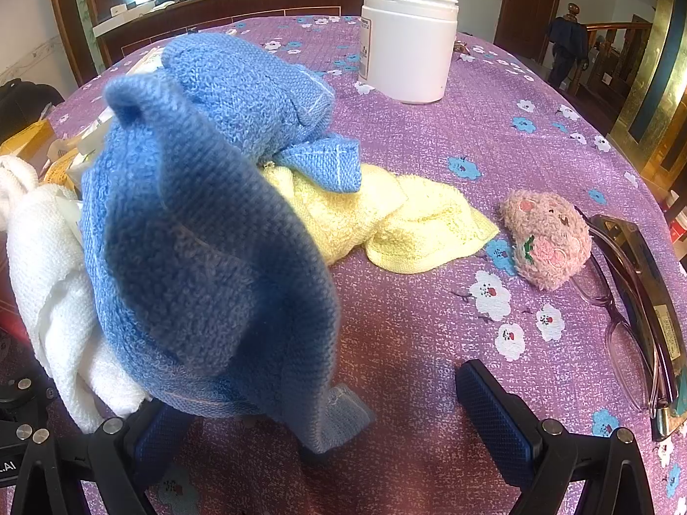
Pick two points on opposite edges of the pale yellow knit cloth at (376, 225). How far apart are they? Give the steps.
True span ~ 4.5 cm
Edge pixels: (373, 262), (383, 169)
Span in pixels = sqrt((383 - 373)**2 + (262 - 169)**2) = 94 px
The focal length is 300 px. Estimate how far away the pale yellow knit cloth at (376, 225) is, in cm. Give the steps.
Depth = focal length * true span / span in pixels = 300 * 4.5 / 94 = 14.4 cm
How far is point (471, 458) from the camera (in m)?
0.092
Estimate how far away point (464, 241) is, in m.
0.148
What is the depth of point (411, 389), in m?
0.111
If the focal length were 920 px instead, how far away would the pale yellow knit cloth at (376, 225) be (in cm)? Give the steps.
Depth = focal length * true span / span in pixels = 920 * 4.5 / 94 = 44.0 cm
